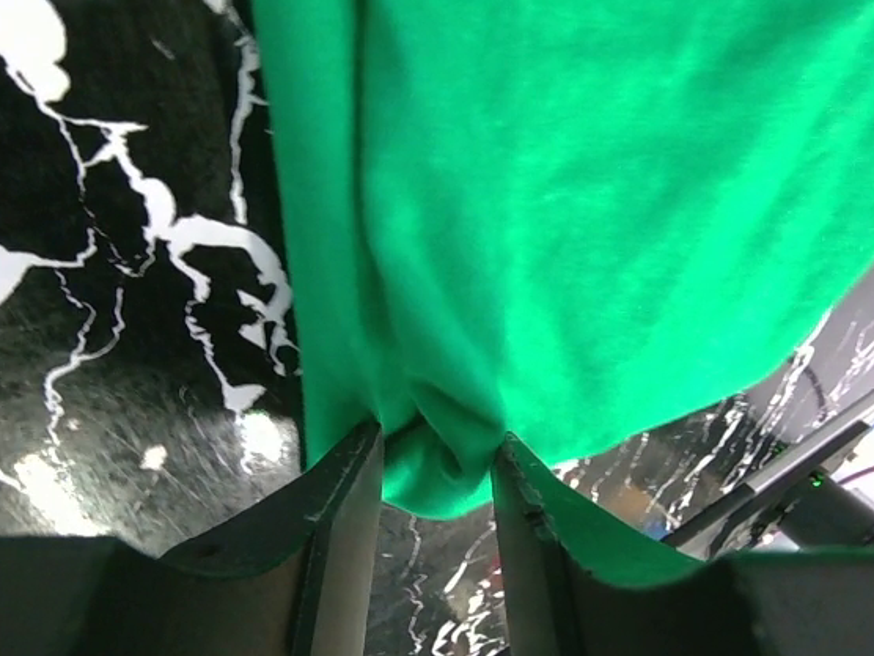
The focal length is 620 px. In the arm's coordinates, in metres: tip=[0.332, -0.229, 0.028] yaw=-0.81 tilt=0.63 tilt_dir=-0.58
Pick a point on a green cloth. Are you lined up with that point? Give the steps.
Green cloth: at (579, 202)
Where the gripper would land, going straight down: (427, 433)
Error right in the picture ≈ 0.035 m
Error up in the picture ≈ 0.055 m
Picture right, in the arm's axes = (cos(yaw), sin(yaw)) = (cos(-0.81), sin(-0.81)) = (0.689, -0.724)
Picture up, in the arm's axes = (-sin(yaw), cos(yaw)) = (0.724, 0.689)
Move = error right * picture right + error up * picture up = 0.035 * (0.689, -0.724) + 0.055 * (0.724, 0.689) = (0.064, 0.013) m
Goal = tip + move = (0.332, -0.229) + (0.064, 0.013) = (0.396, -0.216) m
Distance to move = sqrt(0.064^2 + 0.013^2) = 0.065 m
Lined up (within 0.02 m)? 0.065 >= 0.02, so no
